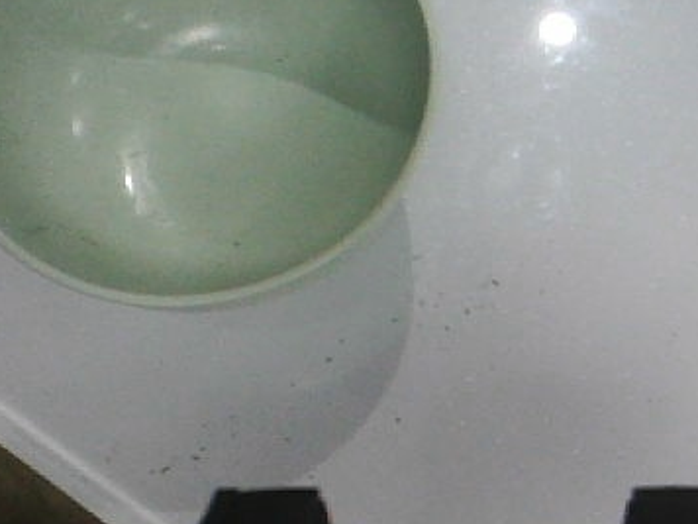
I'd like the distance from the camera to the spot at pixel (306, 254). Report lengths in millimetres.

300 millimetres

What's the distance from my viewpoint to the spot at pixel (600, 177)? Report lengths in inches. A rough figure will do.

13 inches

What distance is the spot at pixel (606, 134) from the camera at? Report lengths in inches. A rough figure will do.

13 inches

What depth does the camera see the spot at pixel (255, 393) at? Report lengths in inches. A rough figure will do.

12 inches

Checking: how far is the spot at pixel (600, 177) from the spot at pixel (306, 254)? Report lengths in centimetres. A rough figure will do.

10 centimetres

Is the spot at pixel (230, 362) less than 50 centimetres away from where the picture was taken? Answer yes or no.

yes

